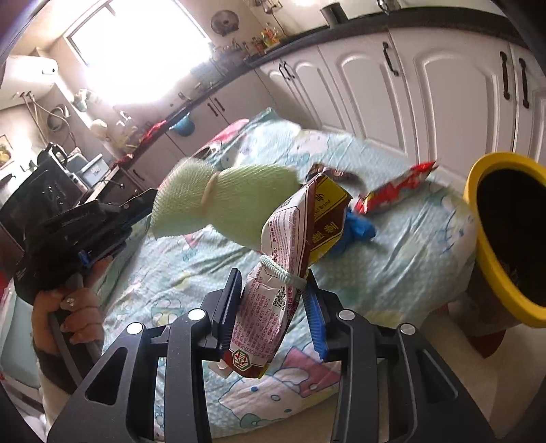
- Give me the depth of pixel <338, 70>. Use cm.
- 69.9cm.
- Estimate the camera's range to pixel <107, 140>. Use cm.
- 140.6cm.
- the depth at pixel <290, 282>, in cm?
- 10.2cm.
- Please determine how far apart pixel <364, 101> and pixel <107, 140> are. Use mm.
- 2082mm.
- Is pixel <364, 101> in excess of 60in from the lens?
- No.
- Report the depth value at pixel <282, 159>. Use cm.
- 35.7cm.
